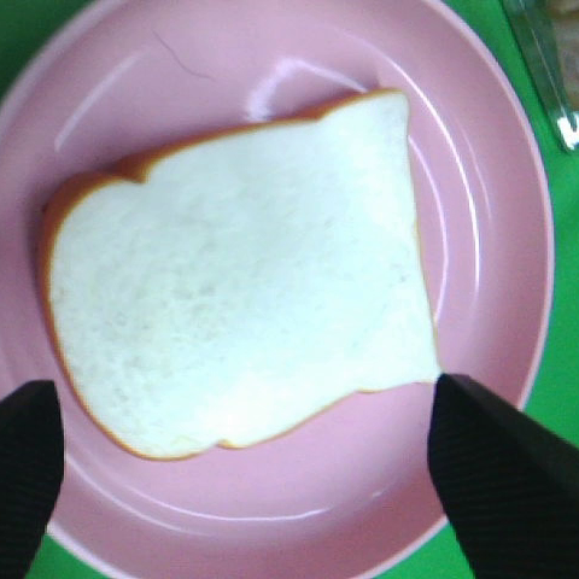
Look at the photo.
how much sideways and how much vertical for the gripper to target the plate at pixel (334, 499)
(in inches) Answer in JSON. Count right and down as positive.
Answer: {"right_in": 1.4, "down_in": 3.7}
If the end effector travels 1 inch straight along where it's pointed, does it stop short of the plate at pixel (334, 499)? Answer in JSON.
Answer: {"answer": true}
